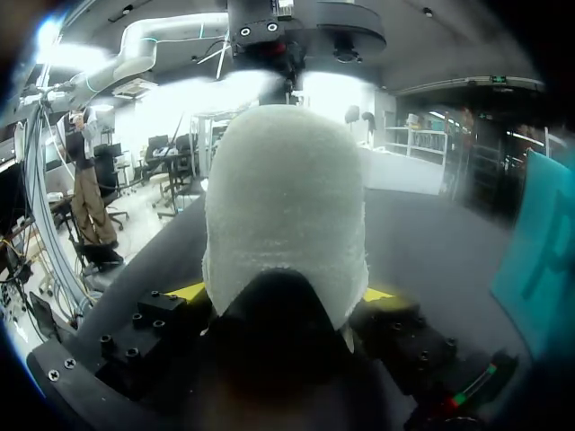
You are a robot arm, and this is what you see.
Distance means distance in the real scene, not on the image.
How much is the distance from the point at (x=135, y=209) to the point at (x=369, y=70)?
6.16 m
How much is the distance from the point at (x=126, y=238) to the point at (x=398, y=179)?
2.34 m
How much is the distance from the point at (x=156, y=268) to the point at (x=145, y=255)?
0.04 m
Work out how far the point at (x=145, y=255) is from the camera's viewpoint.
0.17 m
